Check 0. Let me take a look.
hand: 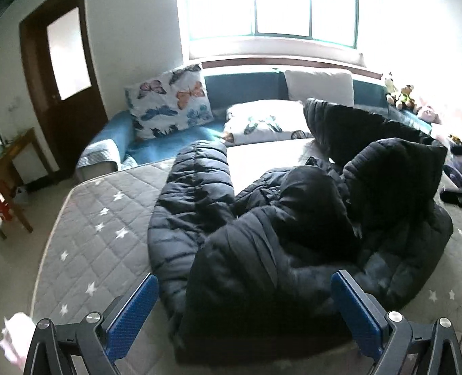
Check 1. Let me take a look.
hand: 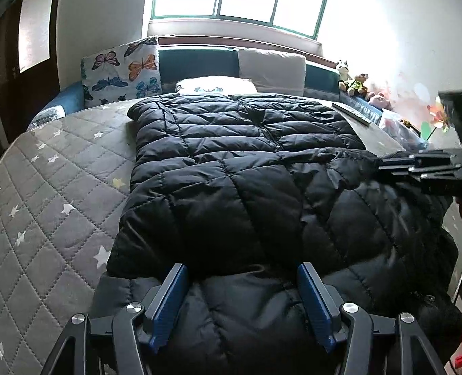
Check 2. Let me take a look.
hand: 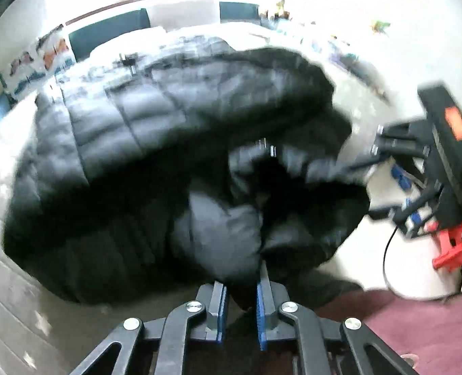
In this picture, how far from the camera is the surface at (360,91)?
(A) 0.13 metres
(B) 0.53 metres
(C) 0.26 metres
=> (B)
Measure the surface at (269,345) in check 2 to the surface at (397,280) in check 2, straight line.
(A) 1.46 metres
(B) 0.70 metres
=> (A)
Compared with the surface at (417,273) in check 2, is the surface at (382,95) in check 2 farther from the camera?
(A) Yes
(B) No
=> (A)
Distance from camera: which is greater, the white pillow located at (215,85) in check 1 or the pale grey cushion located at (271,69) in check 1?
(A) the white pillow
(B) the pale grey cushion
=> (B)
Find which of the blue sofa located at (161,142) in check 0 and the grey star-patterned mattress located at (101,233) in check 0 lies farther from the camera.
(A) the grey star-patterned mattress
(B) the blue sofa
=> (B)
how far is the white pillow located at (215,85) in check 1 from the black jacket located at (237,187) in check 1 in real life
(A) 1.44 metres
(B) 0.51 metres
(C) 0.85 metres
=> (A)
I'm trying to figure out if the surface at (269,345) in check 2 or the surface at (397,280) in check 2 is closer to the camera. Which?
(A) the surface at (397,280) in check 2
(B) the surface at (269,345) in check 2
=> (B)
